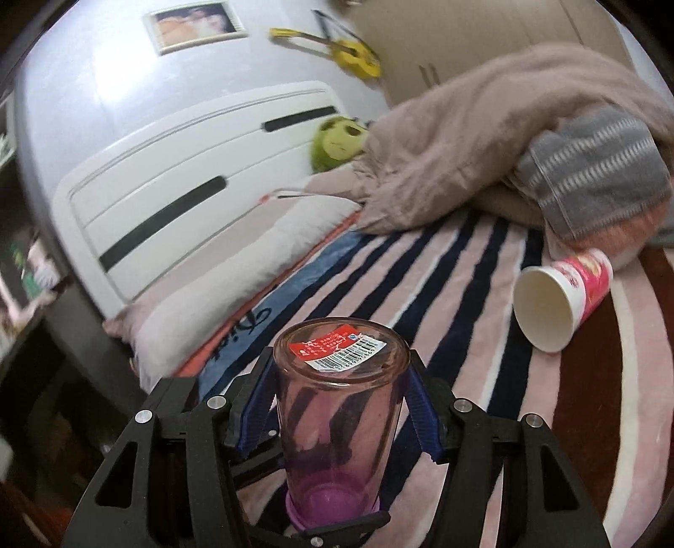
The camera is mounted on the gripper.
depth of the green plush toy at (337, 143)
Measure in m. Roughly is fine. 1.01
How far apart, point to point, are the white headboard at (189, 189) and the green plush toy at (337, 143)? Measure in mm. 646
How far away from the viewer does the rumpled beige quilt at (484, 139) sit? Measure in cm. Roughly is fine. 33
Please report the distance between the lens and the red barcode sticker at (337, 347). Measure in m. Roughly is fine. 0.11
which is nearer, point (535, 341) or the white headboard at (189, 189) point (535, 341)
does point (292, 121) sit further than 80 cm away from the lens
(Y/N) Y.
